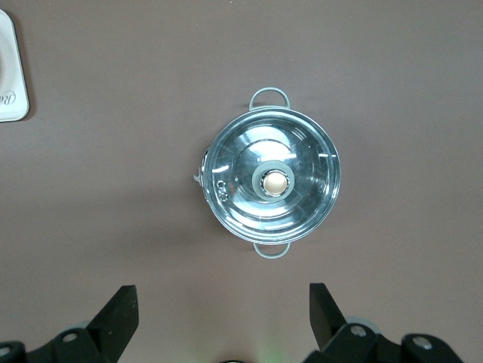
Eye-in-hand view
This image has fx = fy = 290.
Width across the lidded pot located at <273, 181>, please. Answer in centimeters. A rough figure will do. 24 centimeters
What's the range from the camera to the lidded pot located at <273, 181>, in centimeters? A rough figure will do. 46 centimeters
